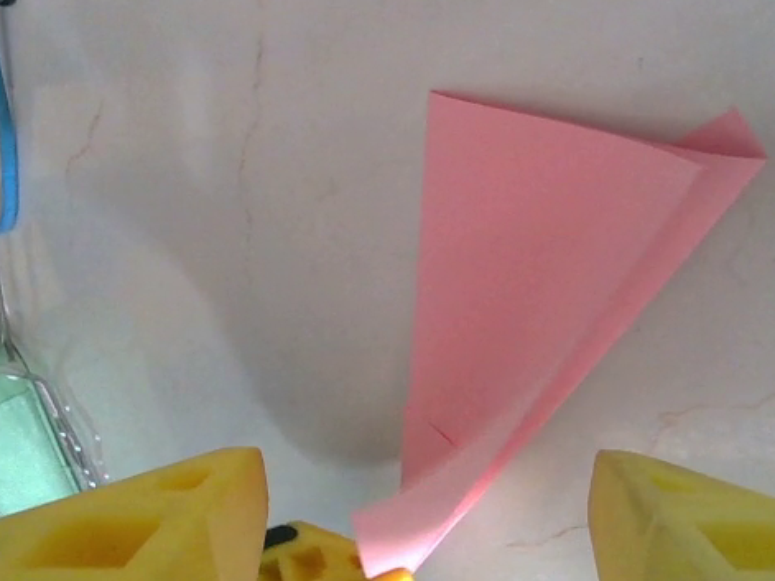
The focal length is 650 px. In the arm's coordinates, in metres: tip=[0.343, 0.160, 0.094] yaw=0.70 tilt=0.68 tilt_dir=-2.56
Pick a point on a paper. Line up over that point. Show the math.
Paper: at (538, 265)
Spot straight below the gripper: (644, 289)
Gap right in the picture ≈ -0.028 m
Gap up in the picture ≈ -0.002 m
Picture right, in the arm's axes = (cos(yaw), sin(yaw)) = (cos(0.70), sin(0.70)) = (0.765, 0.644)
Picture up, in the arm's axes = (-sin(yaw), cos(yaw)) = (-0.644, 0.765)
Move = gap right × picture right + gap up × picture up = -0.028 × (0.765, 0.644) + (-0.002) × (-0.644, 0.765) = (-0.020, -0.020) m
Target = tip + move = (0.343, 0.160) + (-0.020, -0.020) = (0.323, 0.140) m
Distance to move = √((-0.020)² + (-0.020)²) = 0.028 m
Lined up already (within 0.02 m)? 0.028 ≥ 0.02, so no
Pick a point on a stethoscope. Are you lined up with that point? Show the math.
Stethoscope: at (5, 150)
Spot straight below the gripper: (644, 289)
Gap right in the picture ≈ -0.374 m
Gap up in the picture ≈ -0.024 m, after correcting for the viewing angle (in raw pixels, the point is above the landing spot)
Picture right, in the arm's axes = (cos(yaw), sin(yaw)) = (cos(0.70), sin(0.70)) = (0.765, 0.644)
Picture up, in the arm's axes = (-sin(yaw), cos(yaw)) = (-0.644, 0.765)
Move = gap right × picture right + gap up × picture up = -0.374 × (0.765, 0.644) + (-0.024) × (-0.644, 0.765) = (-0.271, -0.259) m
Target = tip + move = (0.343, 0.160) + (-0.271, -0.259) = (0.072, -0.099) m
Distance to move = √((-0.271)² + (-0.259)²) = 0.375 m
Lined up (within 0.02 m)? 0.375 ≥ 0.02, so no
